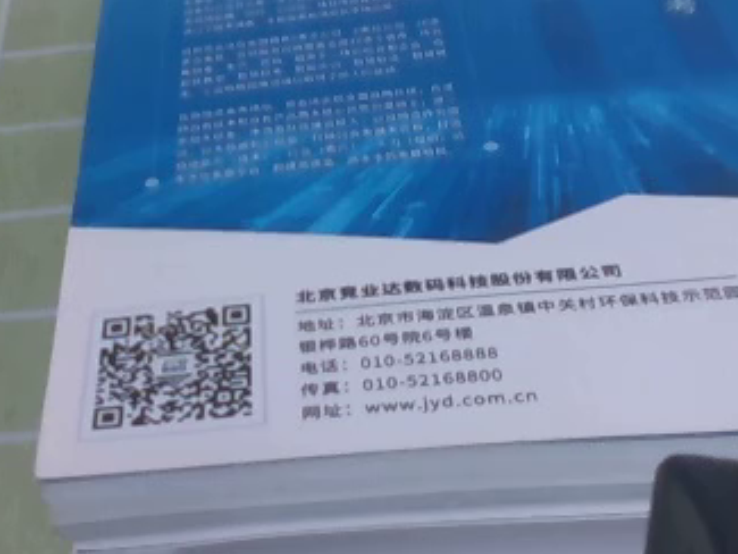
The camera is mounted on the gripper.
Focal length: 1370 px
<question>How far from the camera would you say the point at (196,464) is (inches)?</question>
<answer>8.7 inches</answer>
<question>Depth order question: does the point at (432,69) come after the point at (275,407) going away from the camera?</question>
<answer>Yes</answer>
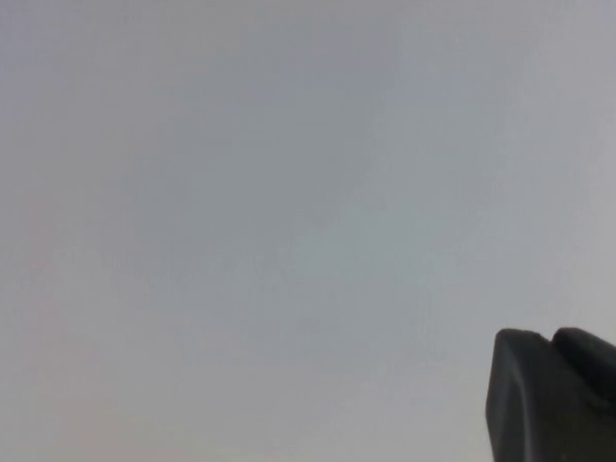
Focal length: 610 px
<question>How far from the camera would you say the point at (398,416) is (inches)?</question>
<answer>20.0 inches</answer>
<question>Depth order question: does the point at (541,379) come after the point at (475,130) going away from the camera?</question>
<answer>No</answer>
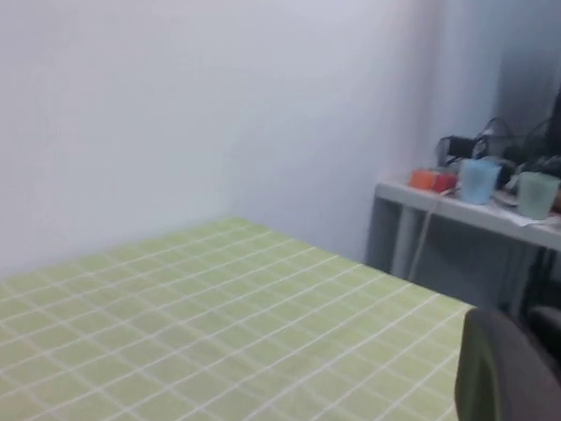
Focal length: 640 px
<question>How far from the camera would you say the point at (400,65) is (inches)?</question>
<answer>52.1 inches</answer>
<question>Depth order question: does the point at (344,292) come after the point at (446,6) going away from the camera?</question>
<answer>No</answer>
